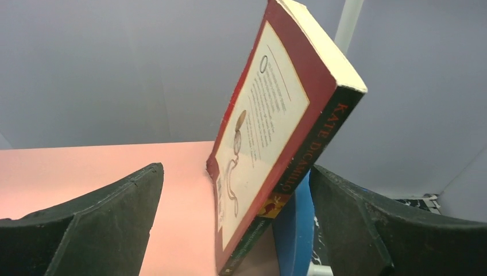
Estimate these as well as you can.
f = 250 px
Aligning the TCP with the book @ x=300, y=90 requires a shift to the right.
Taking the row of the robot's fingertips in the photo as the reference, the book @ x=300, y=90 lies above it.
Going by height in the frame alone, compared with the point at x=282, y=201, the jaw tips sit higher.
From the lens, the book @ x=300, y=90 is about 12cm away.
